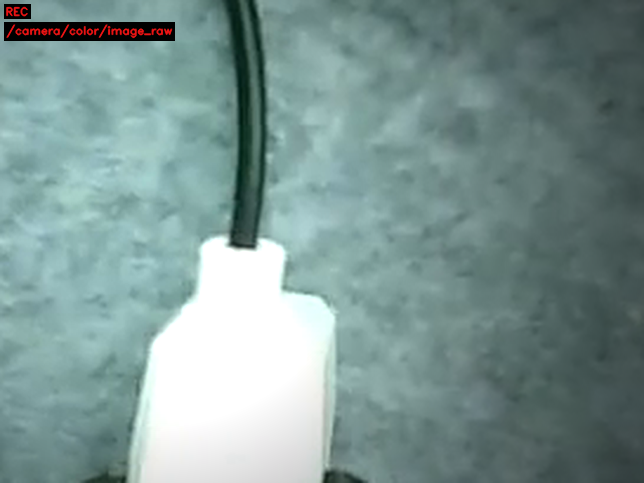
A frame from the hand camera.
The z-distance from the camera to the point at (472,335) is 14 centimetres.
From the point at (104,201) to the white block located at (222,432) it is 3 centimetres.
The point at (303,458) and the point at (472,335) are 3 centimetres apart.
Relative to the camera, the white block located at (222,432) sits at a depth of 12 centimetres.
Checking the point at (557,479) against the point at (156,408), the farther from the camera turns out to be the point at (557,479).
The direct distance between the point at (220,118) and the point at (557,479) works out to 7 centimetres.
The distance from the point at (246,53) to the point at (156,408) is 4 centimetres.
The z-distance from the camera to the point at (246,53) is 12 centimetres.
